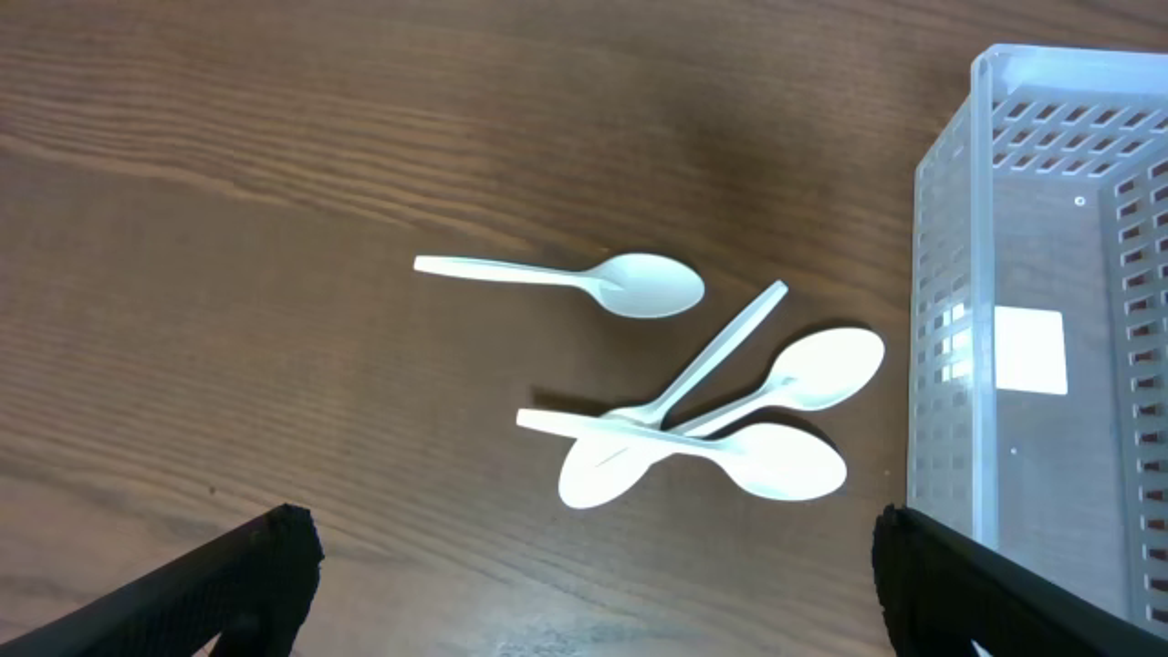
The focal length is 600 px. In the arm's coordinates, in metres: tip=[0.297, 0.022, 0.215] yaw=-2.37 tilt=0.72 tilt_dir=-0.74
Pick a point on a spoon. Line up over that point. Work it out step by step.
Spoon: at (639, 283)
Spot straight below the gripper: (607, 502)
Offset right in the image ≈ 0.017 m
Offset up in the image ≈ 0.117 m
Image right, in the arm's axes = (cos(yaw), sin(yaw)) = (cos(-2.37), sin(-2.37)) = (-0.717, -0.697)
Image up, in the arm's axes = (-sin(yaw), cos(yaw)) = (0.697, -0.717)
Move = offset right × image right + offset up × image up = 0.017 × (-0.717, -0.697) + 0.117 × (0.697, -0.717) = (0.069, -0.096) m
New position = tip + move = (0.297, 0.022) + (0.069, -0.096) = (0.366, -0.074) m
Distance to move = √(0.069² + (-0.096)²) = 0.118 m
Already lined up (within 0.02 m)? 0.118 ≥ 0.02, so no
